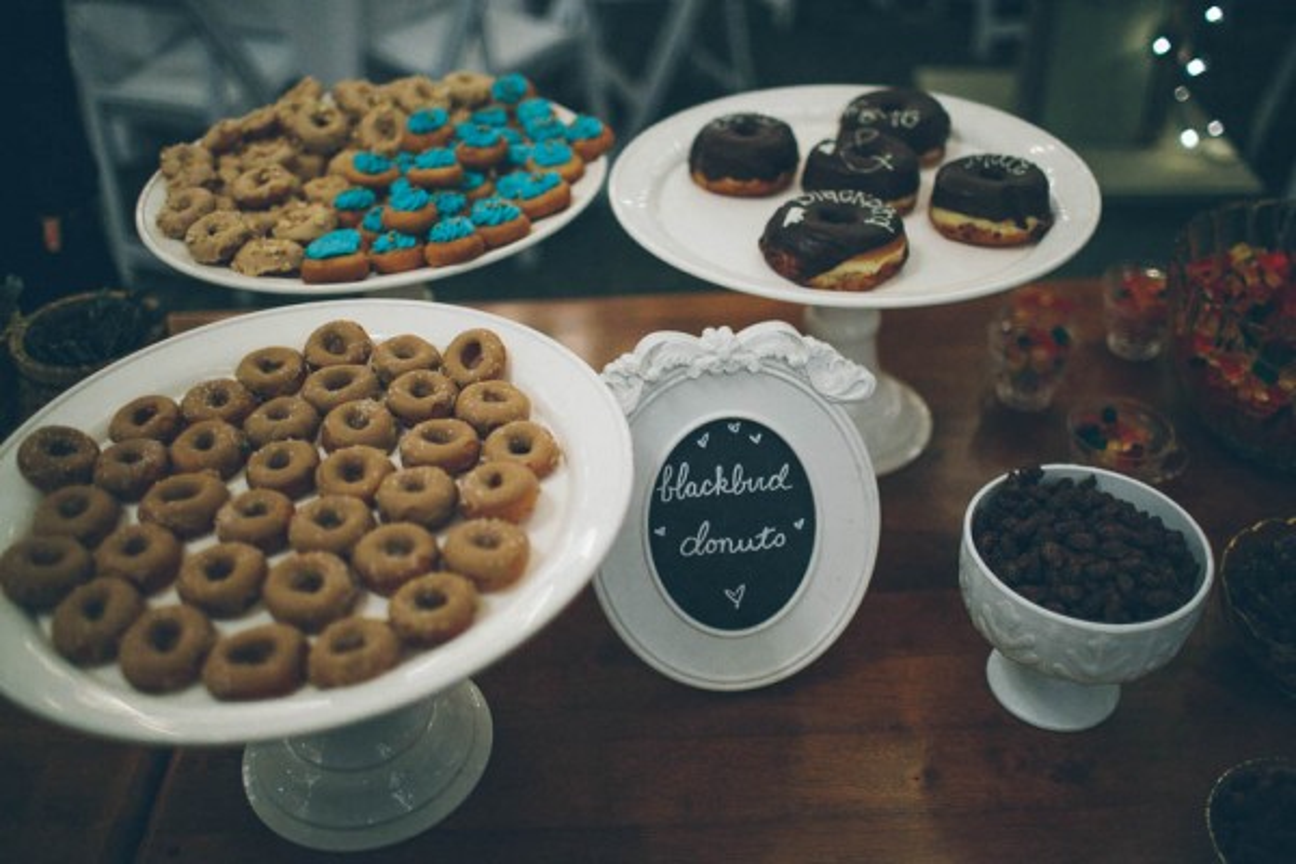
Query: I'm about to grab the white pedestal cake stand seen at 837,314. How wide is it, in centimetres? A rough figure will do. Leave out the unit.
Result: 29
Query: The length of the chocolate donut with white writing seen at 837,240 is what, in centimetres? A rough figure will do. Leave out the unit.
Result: 9
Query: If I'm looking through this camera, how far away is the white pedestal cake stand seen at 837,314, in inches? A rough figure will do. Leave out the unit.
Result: 39
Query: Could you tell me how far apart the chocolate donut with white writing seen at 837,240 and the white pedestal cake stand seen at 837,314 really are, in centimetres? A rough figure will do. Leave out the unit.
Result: 8
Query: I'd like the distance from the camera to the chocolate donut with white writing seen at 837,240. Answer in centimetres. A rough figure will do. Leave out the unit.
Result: 92
